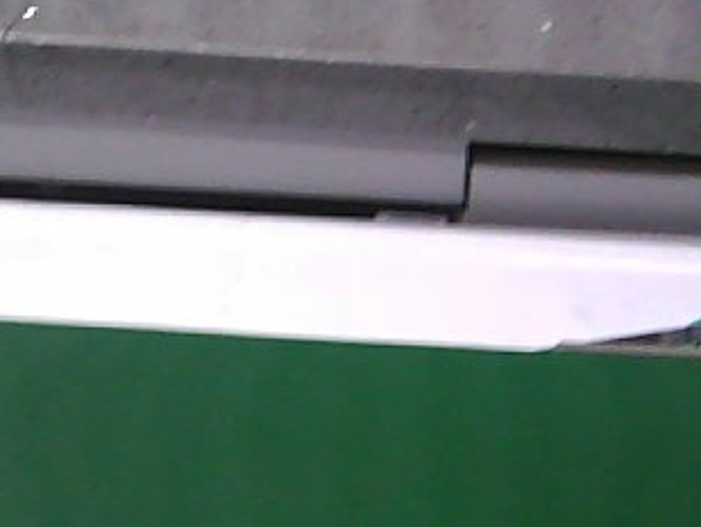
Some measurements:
> Would pixel (289, 516) be farther from the viewpoint than pixel (525, 96)?
A) No
B) Yes
A
> Let me check the distance from pixel (289, 516) to pixel (525, 260).
A) 1.14m
B) 0.55m
C) 0.13m
D) 0.27m
D
> How far does pixel (377, 203) lie from the point of view of this shot?
A) 0.32m
B) 0.60m
B
> Is the camera more than 0.8m away from pixel (5, 137)?
A) Yes
B) No
B
> Not the pixel distance, the real one: how far is pixel (286, 319) from pixel (370, 185)?
A) 0.21m
B) 0.10m
C) 0.05m
B
